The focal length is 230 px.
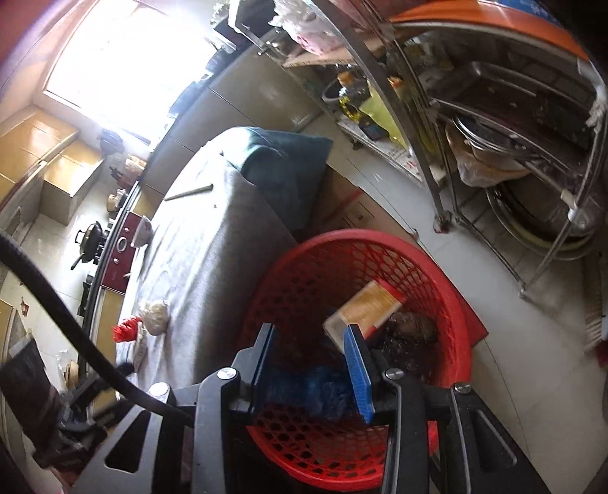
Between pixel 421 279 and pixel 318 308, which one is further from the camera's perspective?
pixel 318 308

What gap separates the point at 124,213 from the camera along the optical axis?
1107mm

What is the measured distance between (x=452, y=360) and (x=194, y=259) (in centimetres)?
32.1

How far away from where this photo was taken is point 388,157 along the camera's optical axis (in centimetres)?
67.9

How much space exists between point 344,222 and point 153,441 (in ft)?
1.309

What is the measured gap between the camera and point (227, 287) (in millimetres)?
232

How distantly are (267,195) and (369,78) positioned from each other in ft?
0.977

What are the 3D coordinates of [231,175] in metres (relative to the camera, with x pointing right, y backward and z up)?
(-0.099, -0.275, 0.120)

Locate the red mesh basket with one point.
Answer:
(448, 304)

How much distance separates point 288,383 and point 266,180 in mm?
256

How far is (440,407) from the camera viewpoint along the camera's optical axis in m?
0.061

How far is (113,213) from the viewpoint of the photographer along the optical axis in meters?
1.525

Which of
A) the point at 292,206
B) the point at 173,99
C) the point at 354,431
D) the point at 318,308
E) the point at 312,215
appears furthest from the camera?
the point at 173,99

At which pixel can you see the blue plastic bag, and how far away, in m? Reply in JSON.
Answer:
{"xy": [315, 391], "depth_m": 0.233}

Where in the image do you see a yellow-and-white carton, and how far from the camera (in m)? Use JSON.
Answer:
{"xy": [364, 308], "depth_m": 0.231}

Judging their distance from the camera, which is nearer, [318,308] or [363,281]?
[363,281]

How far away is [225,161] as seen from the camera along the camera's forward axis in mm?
317

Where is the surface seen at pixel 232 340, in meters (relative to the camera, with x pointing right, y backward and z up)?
(-0.081, -0.236, -0.078)

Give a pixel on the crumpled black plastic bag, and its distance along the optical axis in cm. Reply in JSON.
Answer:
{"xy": [410, 330], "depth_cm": 19.6}

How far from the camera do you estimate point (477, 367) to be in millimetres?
460

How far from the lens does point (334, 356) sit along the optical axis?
0.264 meters
